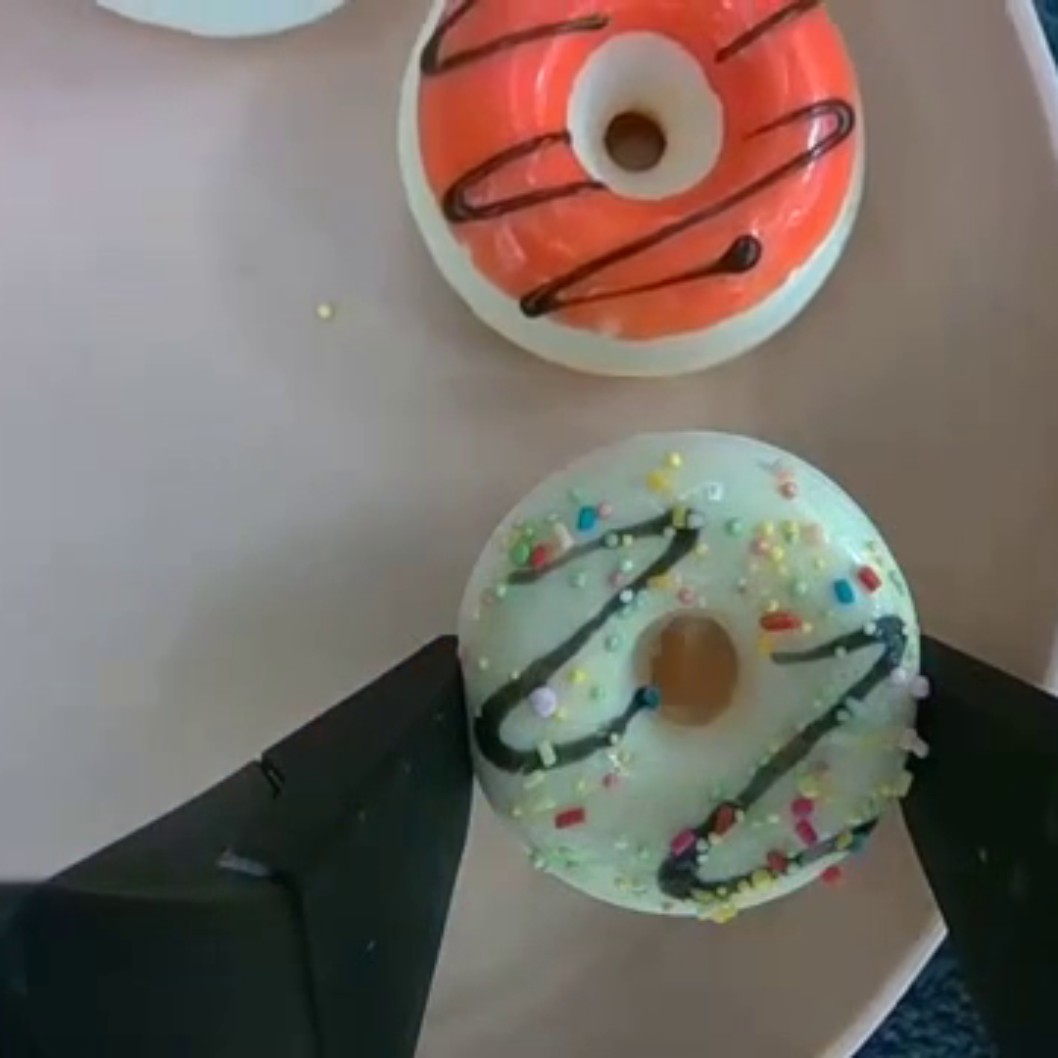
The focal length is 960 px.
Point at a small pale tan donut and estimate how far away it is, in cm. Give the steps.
Location: (692, 674)
Endpoints: (664, 436), (722, 917)
Apparent span = sqrt((722 - 664)**2 + (917 - 436)**2) = 484 px
Physical span ~ 4.7 cm
Distance from the camera = focal length * physical span / apparent span = 960 * 4.7 / 484 = 9.3 cm
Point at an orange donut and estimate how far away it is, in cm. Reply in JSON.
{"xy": [636, 154], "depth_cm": 10.5}
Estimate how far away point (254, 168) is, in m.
0.108
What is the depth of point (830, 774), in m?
0.091
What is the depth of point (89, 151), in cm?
10.6
